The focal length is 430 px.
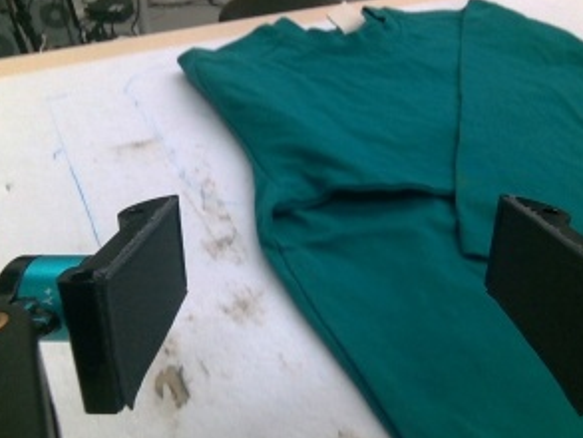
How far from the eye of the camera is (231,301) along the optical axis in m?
0.19

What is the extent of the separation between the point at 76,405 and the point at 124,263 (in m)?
0.11

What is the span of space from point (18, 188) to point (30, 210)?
0.02 m

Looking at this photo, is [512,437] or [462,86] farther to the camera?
[462,86]

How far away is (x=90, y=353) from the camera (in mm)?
72

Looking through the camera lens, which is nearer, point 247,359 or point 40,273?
point 40,273

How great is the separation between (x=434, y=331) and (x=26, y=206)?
20.9 cm

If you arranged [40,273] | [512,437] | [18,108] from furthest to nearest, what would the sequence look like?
[18,108] → [512,437] → [40,273]

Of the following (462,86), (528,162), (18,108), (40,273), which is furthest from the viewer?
(462,86)

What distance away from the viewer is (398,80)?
332 mm

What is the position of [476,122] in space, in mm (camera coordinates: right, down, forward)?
(125, -65, 289)

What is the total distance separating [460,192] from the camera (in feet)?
0.76

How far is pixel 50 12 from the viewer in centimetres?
133.8

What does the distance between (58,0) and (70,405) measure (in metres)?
1.53

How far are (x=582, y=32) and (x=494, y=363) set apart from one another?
43.1 centimetres

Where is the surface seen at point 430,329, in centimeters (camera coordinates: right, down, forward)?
(5.8, 4.6, 17.9)

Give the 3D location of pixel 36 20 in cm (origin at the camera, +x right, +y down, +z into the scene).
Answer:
(-78.6, -61.2, 133.3)

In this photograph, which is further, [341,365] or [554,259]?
[341,365]

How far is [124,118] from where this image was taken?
28.5cm

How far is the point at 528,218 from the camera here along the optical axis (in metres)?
0.09

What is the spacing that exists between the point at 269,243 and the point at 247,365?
57 millimetres

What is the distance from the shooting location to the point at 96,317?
70 millimetres

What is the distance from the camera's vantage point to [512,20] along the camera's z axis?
41.2cm
